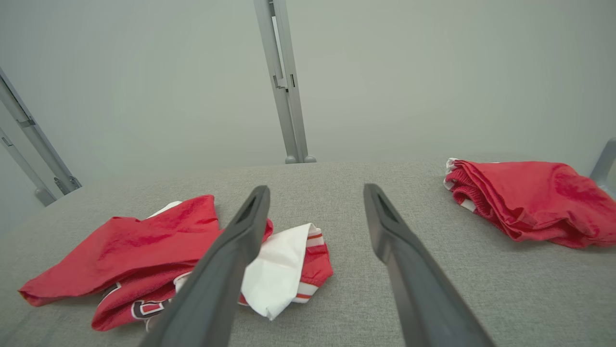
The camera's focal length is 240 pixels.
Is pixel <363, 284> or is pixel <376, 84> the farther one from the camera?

Pixel <376, 84> lies farther out.

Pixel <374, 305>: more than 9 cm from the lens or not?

Yes

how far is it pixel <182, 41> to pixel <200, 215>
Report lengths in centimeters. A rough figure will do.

59 cm or so.

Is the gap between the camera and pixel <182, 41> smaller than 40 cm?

No

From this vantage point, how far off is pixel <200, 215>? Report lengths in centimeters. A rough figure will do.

I'd say 34 cm.

